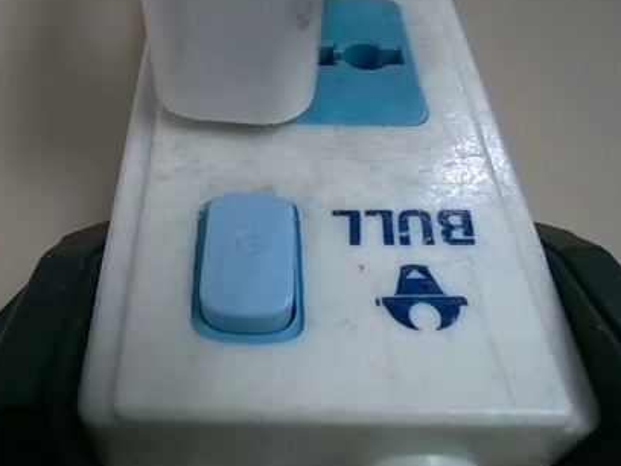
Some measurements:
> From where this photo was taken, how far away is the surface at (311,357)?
~0.071 metres
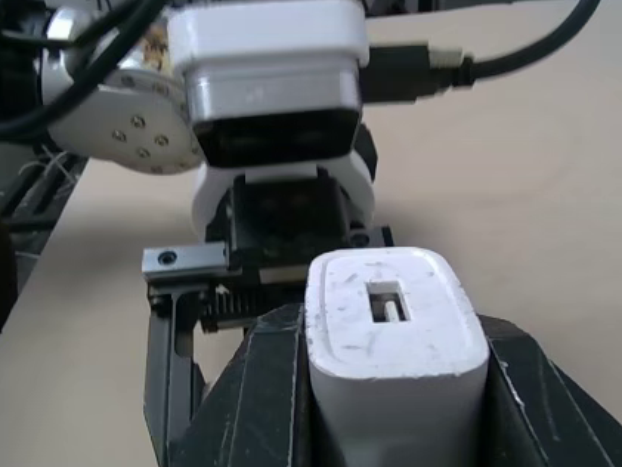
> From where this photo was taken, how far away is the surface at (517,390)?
~0.065 metres
